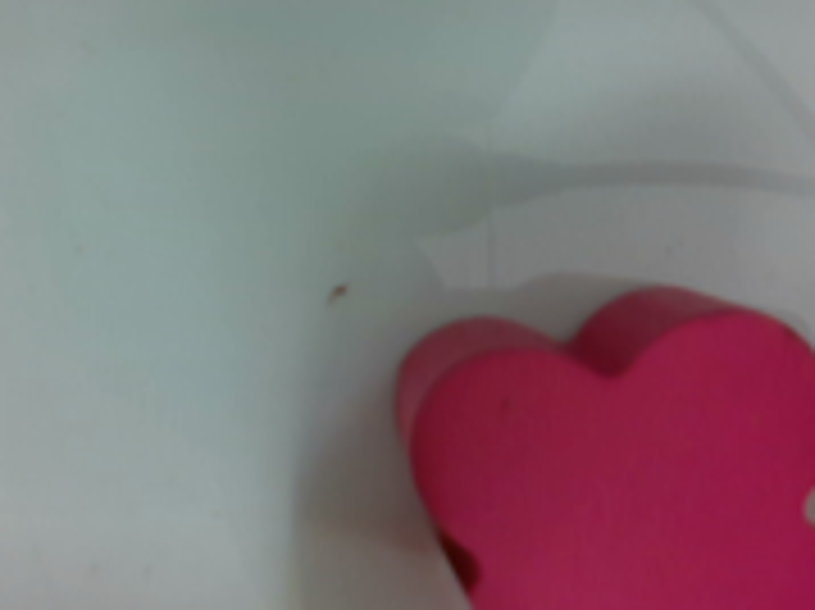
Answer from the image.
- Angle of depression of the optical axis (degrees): 80
